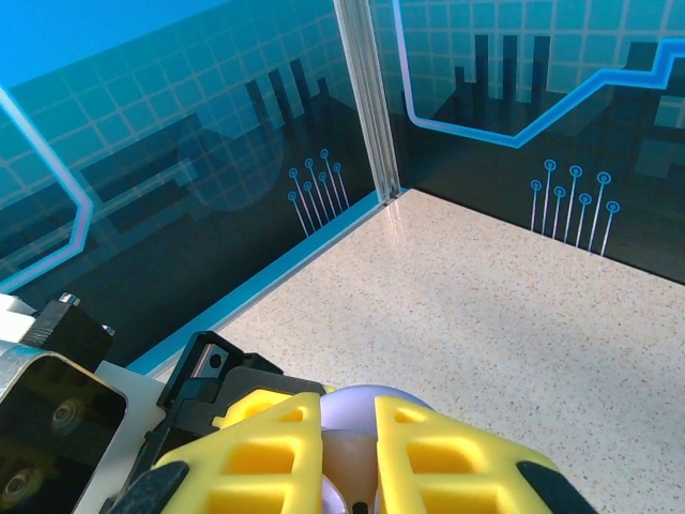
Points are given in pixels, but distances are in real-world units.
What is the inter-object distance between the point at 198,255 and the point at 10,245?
0.822 ft

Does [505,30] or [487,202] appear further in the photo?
[487,202]

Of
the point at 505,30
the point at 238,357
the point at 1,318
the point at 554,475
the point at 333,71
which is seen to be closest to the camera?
the point at 554,475

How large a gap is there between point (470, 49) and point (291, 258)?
0.46 m

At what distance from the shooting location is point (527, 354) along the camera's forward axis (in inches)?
20.54

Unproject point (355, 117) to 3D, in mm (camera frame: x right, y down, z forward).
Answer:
(23, -275, 799)

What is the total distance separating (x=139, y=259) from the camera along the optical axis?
63.8 centimetres

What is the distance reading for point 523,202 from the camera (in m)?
0.67

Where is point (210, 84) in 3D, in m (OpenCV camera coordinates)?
(-0.195, -0.258, 0.606)

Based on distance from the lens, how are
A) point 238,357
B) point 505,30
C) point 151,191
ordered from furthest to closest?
point 151,191, point 505,30, point 238,357

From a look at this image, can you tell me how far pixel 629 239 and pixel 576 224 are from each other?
2.87 inches

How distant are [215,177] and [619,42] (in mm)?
558

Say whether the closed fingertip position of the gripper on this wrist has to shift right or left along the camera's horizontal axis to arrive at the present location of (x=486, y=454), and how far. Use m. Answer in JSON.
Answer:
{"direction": "right", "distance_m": 0.021}

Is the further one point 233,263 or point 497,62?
point 233,263

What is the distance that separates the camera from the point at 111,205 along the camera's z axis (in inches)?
22.97

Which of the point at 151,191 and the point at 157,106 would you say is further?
the point at 151,191

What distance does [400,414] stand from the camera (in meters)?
0.08

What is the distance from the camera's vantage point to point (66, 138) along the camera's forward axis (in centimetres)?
52.1

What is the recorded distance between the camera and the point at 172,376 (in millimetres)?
167

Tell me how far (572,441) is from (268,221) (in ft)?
1.85

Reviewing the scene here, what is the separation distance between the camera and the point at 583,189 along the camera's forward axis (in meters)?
0.58

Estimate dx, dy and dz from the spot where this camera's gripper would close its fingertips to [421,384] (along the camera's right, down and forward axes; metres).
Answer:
(0.095, 0.121, 0.432)

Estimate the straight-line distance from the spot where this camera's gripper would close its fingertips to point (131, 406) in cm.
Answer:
9.7

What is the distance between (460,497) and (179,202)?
657 mm

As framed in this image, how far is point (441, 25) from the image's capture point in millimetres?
605

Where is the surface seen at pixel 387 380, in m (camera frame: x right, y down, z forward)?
(0.057, 0.154, 0.540)

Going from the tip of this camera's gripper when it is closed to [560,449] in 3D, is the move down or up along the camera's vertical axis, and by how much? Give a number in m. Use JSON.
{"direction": "down", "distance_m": 0.161}
